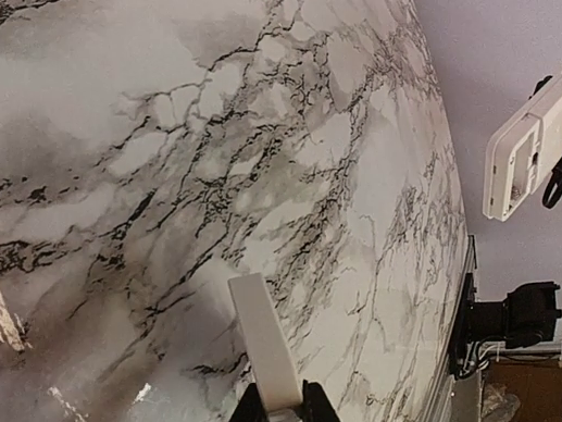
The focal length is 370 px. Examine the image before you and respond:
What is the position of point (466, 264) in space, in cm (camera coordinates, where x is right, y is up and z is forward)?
(32.3, -9.4, 57.8)

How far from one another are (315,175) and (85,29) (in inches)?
5.06

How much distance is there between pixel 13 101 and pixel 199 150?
65mm

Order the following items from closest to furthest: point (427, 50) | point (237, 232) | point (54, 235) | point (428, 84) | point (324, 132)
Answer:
point (54, 235) → point (237, 232) → point (324, 132) → point (428, 84) → point (427, 50)

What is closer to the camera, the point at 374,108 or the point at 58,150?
the point at 58,150

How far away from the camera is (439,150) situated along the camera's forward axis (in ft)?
1.529

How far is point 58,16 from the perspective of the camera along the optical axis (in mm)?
83

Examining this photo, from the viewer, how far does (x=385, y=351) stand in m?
0.244

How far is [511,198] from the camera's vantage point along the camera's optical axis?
0.178m

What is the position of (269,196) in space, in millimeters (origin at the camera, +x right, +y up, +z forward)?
(-5, 6, 154)

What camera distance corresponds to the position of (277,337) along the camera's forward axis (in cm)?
8.6

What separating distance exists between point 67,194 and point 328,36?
19.5 cm

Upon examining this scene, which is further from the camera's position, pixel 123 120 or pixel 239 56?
pixel 239 56

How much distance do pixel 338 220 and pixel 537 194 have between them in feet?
1.868

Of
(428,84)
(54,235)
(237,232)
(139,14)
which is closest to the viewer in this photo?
(54,235)

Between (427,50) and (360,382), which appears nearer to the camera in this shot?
(360,382)

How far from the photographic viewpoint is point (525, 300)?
1.413ft

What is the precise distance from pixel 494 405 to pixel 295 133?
2.170 m

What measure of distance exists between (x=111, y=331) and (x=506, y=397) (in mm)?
2279

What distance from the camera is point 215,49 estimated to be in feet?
0.446

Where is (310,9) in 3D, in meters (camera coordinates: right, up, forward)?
(0.018, 0.126, 0.206)

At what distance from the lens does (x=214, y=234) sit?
0.419 ft

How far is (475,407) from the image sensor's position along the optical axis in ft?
2.283
